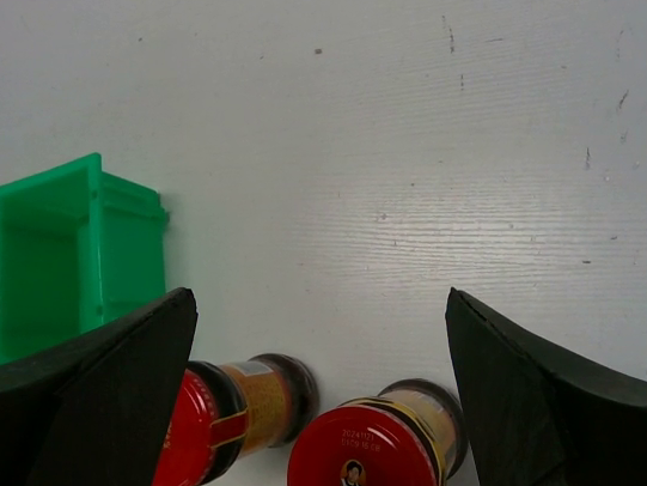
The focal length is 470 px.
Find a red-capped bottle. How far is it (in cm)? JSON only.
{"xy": [237, 408], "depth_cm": 24.9}
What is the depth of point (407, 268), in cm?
33.9
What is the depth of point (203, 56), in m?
0.441
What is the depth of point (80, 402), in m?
0.084
